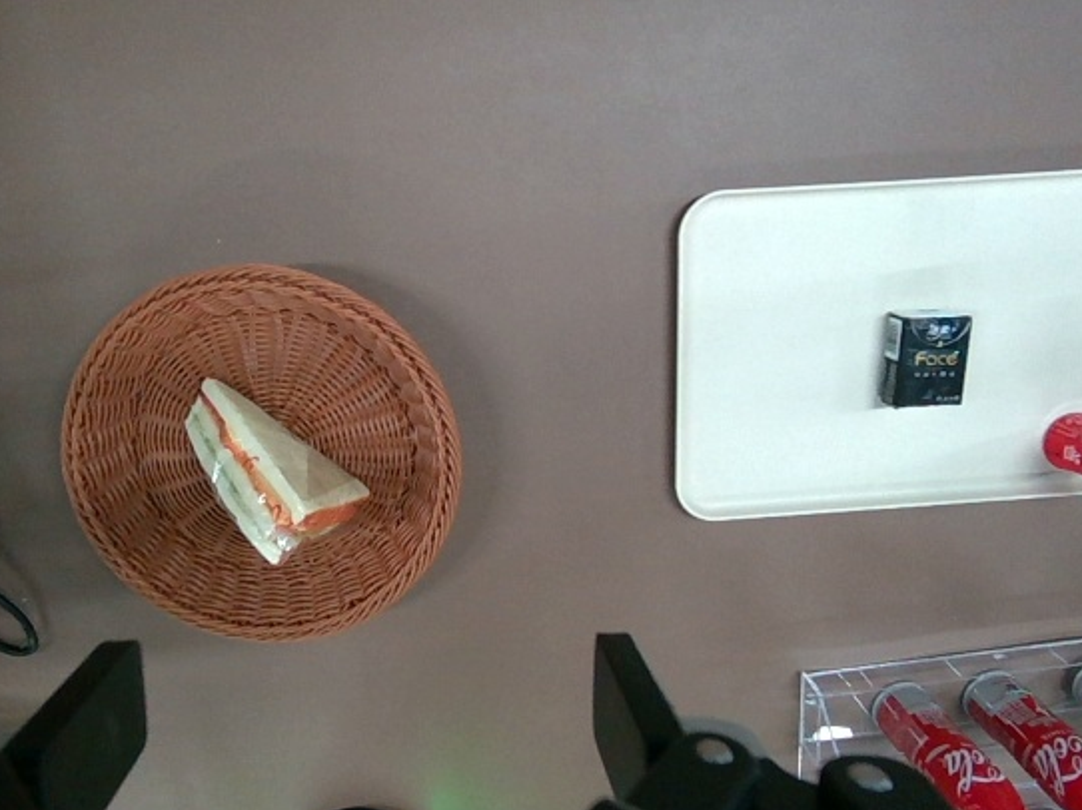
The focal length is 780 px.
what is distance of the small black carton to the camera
about 58 cm

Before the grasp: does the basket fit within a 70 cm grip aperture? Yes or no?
yes

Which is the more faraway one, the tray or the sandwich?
the tray

